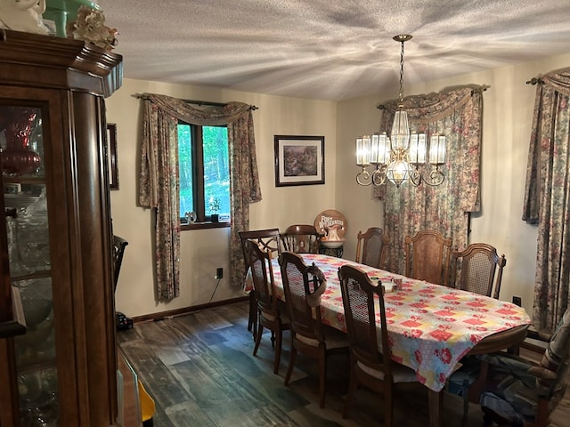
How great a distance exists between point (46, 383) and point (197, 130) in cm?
395

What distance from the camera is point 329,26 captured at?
104 inches

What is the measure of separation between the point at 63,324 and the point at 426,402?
2.63 m

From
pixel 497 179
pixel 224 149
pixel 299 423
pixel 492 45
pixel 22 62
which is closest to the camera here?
pixel 22 62

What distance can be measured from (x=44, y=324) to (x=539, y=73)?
4.16 metres

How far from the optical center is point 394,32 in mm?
2816

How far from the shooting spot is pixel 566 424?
263 cm

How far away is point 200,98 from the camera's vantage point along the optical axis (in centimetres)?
468

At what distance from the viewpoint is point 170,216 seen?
4.45 m

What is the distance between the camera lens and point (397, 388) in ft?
7.75

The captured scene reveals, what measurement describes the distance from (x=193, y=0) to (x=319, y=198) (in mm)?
3788

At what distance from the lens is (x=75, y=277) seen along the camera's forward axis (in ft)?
3.34

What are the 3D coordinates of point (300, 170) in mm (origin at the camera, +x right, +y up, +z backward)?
(209, 579, -5539)

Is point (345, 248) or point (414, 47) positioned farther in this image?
point (345, 248)

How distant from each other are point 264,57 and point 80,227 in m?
2.74

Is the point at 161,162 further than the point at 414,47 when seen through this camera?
Yes

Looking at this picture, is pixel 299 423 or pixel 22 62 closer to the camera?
pixel 22 62

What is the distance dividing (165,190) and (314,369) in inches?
93.1

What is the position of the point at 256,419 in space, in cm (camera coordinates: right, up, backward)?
(-19, -136, -272)

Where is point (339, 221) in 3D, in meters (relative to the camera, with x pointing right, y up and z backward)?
(0.75, -0.12, -5.64)

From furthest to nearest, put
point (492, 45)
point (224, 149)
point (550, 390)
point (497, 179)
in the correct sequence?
point (224, 149), point (497, 179), point (492, 45), point (550, 390)

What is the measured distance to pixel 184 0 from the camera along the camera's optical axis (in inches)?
87.2

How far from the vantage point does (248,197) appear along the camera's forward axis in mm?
4934
